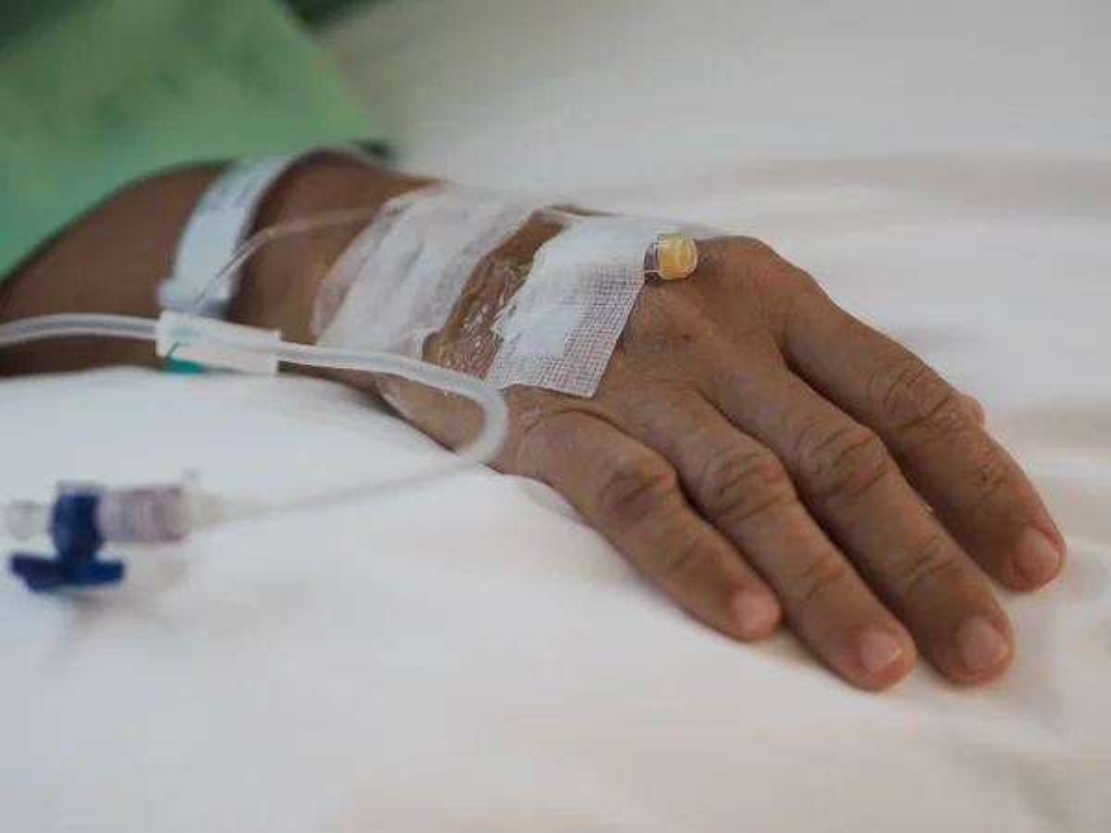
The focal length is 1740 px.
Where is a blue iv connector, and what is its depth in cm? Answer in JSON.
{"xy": [69, 548], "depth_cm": 44.0}
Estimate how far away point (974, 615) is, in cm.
46.3
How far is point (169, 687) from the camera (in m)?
0.425
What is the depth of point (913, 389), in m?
0.512
